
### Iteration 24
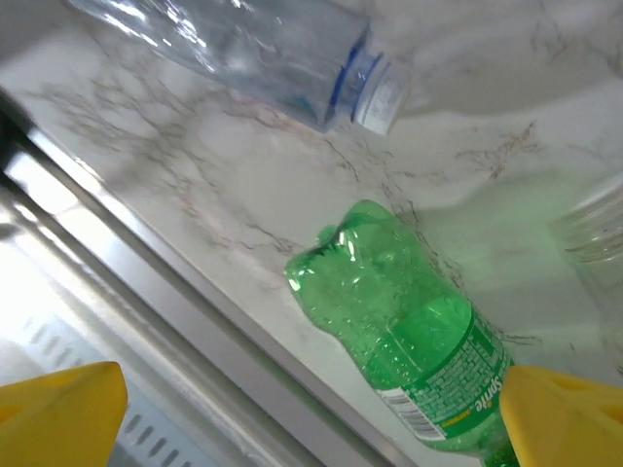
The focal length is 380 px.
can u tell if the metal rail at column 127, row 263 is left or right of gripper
left
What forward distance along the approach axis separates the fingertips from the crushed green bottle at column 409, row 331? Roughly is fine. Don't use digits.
six centimetres

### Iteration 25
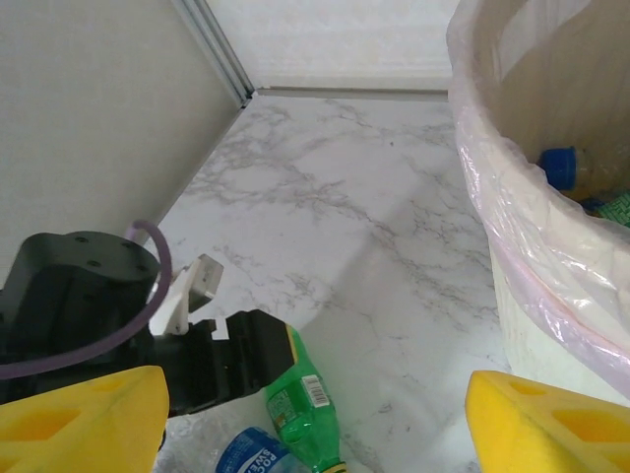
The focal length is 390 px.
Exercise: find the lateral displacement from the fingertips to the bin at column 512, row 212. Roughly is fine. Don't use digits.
six centimetres right
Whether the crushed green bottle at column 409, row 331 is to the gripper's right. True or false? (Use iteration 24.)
true

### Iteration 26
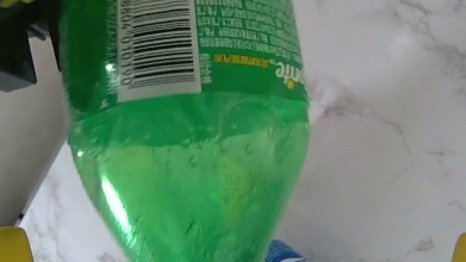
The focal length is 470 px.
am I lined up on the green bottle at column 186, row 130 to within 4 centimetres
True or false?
true
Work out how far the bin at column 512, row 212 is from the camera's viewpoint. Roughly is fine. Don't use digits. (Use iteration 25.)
twelve centimetres
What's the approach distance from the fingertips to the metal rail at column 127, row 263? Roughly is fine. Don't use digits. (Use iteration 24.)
fourteen centimetres
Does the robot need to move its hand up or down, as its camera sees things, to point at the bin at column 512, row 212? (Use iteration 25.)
up
